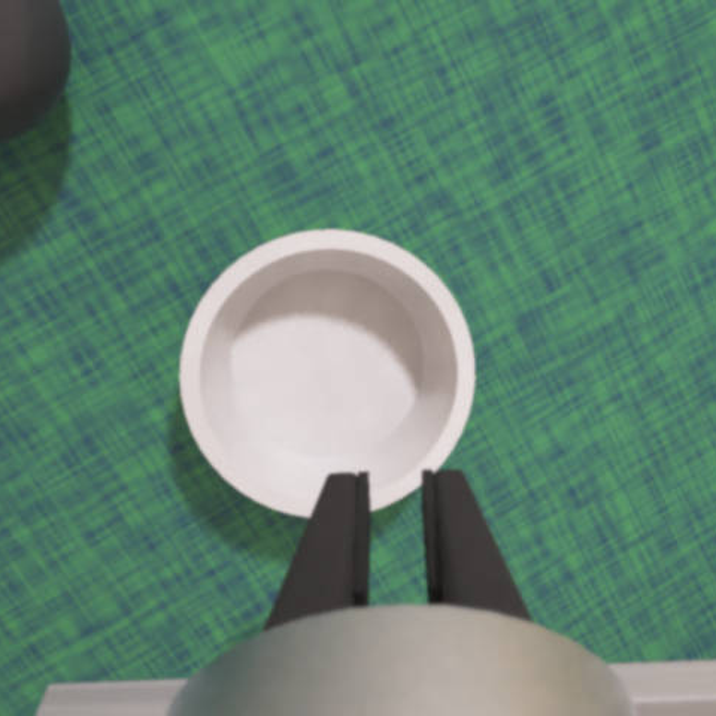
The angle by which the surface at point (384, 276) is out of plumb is 17°.
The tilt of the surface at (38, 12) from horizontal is 65°.
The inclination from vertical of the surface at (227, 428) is 15°.
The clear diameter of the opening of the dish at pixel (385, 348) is 3 inches.
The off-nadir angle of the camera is 10°.
